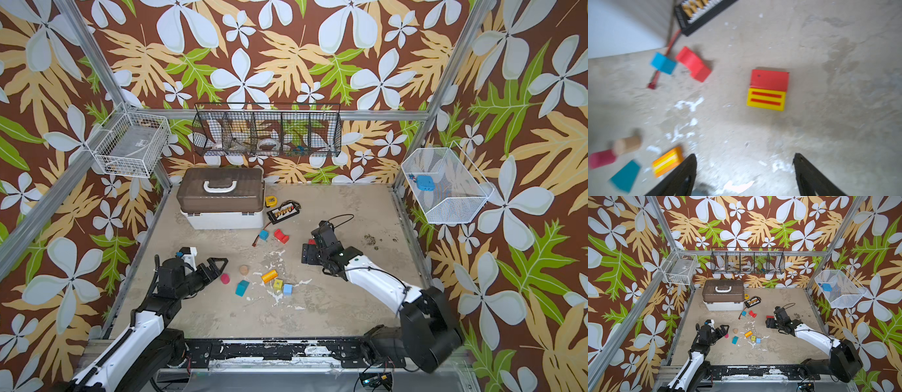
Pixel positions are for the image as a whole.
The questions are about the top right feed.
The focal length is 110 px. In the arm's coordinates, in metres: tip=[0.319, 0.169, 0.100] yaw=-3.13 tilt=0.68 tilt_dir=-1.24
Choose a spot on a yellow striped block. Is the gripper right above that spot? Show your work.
Yellow striped block: at (766, 99)
Where the gripper would land: (757, 139)
Gap right in the image ≈ 0.018 m
Gap up in the image ≈ 0.060 m
Image right, in the arm's axes = (cos(yaw), sin(yaw)) = (cos(-3.13), sin(-3.13)) = (-1.000, -0.012)
Image up, in the arm's axes = (-sin(yaw), cos(yaw)) = (0.012, -1.000)
Move = gap right × image right + gap up × image up = 0.018 × (-1.000, -0.012) + 0.060 × (0.012, -1.000) = (-0.017, -0.060) m
Target = tip + move = (0.319, 0.169) + (-0.017, -0.060) = (0.302, 0.109) m
Length of the move = √((-0.017)² + (-0.060)²) = 0.062 m
Lined up (within 0.02 m)? 0.062 ≥ 0.02, so no
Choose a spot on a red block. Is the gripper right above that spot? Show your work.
Red block: at (768, 79)
Where the gripper would land: (757, 139)
Gap right in the image ≈ 0.023 m
Gap up in the image ≈ 0.090 m
Image right, in the arm's axes = (cos(yaw), sin(yaw)) = (cos(-3.13), sin(-3.13)) = (-1.000, -0.012)
Image up, in the arm's axes = (-sin(yaw), cos(yaw)) = (0.012, -1.000)
Move = gap right × image right + gap up × image up = 0.023 × (-1.000, -0.012) + 0.090 × (0.012, -1.000) = (-0.022, -0.090) m
Target = tip + move = (0.319, 0.169) + (-0.022, -0.090) = (0.297, 0.079) m
Length of the move = √((-0.022)² + (-0.090)²) = 0.093 m
Lined up (within 0.02 m)? 0.093 ≥ 0.02, so no
